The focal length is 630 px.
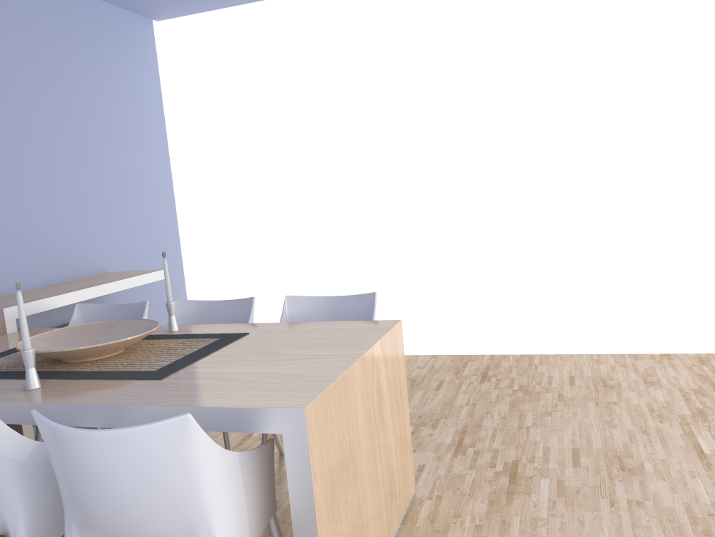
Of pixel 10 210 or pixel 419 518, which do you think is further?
pixel 10 210

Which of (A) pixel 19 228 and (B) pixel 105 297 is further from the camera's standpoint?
(B) pixel 105 297

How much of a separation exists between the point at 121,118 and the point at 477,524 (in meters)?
3.67

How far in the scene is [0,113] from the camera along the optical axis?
3553 millimetres

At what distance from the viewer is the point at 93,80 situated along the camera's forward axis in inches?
168

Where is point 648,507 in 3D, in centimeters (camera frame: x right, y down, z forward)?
(106, 87, 231)

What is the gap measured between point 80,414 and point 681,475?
224 cm

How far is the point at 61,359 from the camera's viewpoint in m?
2.34

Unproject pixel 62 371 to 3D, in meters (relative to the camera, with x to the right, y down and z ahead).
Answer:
(-1.00, 0.35, 2.15)

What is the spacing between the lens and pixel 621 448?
282 cm

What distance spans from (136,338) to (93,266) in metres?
2.17

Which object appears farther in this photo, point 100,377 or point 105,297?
point 105,297

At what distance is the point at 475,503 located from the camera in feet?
8.03

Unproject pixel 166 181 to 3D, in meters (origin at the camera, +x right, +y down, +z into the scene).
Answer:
(-1.51, -0.69, 5.01)

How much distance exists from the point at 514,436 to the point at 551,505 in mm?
668

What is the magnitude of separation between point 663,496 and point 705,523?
0.68 feet

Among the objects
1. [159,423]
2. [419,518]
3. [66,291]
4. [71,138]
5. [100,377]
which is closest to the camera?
[159,423]

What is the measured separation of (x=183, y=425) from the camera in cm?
138

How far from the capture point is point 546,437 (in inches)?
118

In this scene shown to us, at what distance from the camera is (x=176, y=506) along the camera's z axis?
1431 mm

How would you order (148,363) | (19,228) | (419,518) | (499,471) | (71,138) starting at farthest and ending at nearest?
(71,138) > (19,228) > (499,471) > (419,518) > (148,363)

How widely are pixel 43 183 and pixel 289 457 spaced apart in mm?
2981

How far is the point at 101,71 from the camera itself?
4.36 m
